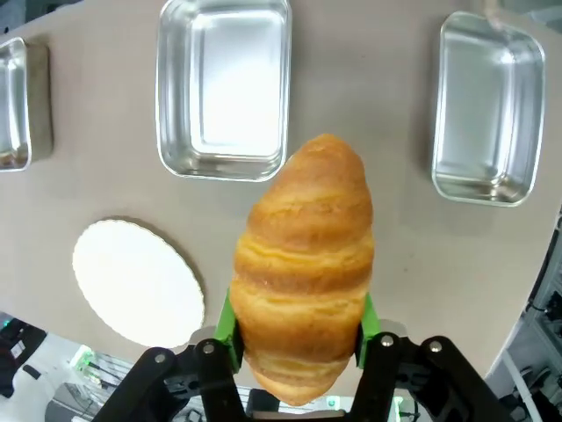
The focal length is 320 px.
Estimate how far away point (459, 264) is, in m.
0.352
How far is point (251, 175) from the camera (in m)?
0.299
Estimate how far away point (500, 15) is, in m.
0.236
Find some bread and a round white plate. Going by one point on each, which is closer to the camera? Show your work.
Bread: pixel (305, 248), depth ≈ 10.1 cm
Round white plate: pixel (137, 283), depth ≈ 42.1 cm
Comparison: 10.1 < 42.1
Closer: bread
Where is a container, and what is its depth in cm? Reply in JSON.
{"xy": [223, 61], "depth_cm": 30.4}
